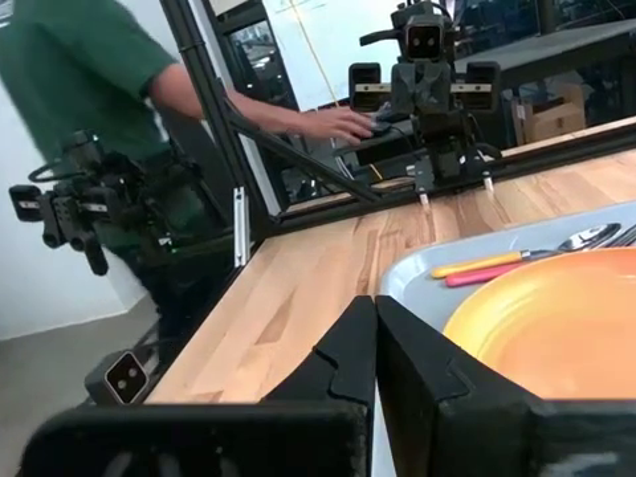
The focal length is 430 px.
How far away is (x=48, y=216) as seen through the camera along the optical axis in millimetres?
720

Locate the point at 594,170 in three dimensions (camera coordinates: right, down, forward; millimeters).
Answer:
(416, -103, 623)

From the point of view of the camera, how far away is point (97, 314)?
323.4cm

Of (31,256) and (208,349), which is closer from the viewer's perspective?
(208,349)

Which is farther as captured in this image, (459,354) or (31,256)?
(31,256)

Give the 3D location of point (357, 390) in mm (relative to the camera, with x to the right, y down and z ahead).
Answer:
(6, 21, 61)

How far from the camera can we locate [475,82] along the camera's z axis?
53.6 cm

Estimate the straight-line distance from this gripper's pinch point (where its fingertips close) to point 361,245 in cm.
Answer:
54.3

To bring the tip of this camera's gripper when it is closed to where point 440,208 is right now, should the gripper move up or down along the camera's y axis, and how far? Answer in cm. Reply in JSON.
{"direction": "up", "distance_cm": 6.6}

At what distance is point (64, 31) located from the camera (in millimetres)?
882

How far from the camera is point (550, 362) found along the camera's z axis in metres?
0.314

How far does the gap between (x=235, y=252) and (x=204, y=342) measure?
0.275 m

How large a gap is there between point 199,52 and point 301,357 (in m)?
0.549

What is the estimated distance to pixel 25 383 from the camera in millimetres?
2704

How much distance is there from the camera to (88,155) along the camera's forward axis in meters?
0.780

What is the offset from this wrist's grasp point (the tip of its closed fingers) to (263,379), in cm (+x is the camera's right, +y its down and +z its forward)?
(-6.8, 11.8, 31.1)

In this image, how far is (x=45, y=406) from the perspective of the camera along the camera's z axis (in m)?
2.364

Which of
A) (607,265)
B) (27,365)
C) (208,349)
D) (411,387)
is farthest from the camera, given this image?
(27,365)

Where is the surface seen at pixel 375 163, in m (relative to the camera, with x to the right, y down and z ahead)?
(0.153, -0.196, 1.120)

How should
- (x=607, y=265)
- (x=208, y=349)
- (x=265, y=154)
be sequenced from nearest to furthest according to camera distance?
(x=607, y=265) → (x=208, y=349) → (x=265, y=154)

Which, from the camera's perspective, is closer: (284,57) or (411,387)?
(411,387)

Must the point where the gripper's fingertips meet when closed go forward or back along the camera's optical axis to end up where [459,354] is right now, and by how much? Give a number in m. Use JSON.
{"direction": "back", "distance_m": 0.036}

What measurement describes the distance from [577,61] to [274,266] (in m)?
0.868

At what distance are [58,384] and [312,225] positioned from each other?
244.3 centimetres

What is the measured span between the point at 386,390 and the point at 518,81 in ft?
3.636

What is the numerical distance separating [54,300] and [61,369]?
682 millimetres

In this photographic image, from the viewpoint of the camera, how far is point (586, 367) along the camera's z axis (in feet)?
0.976
